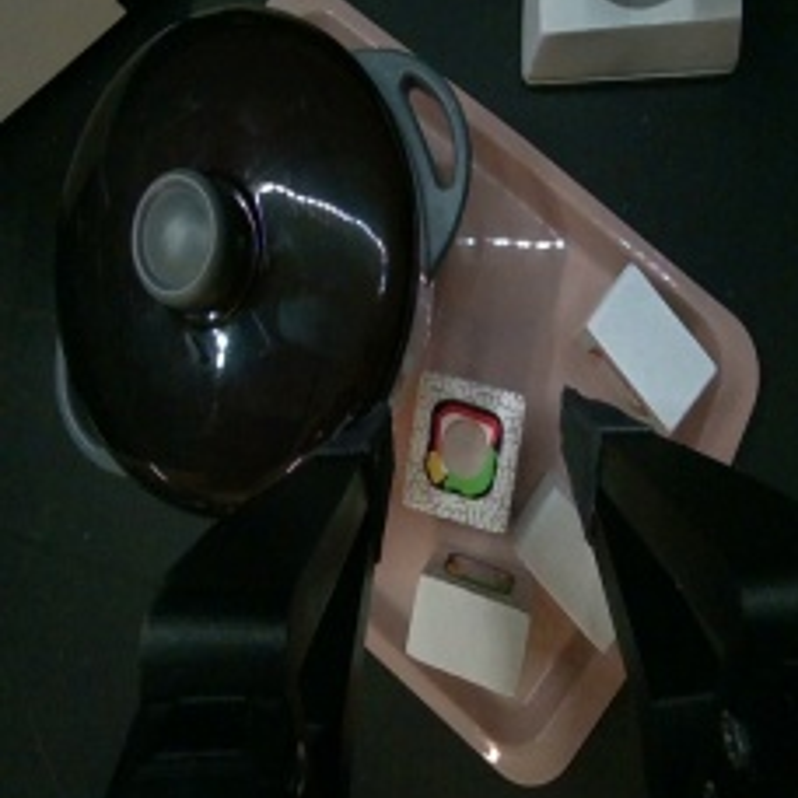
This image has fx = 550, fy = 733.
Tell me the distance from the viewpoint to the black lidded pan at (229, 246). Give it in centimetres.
14 cm.
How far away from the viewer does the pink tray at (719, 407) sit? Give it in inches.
8 in.
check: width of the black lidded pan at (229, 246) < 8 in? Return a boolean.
True
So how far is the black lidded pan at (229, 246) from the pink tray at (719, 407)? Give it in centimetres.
17 cm.
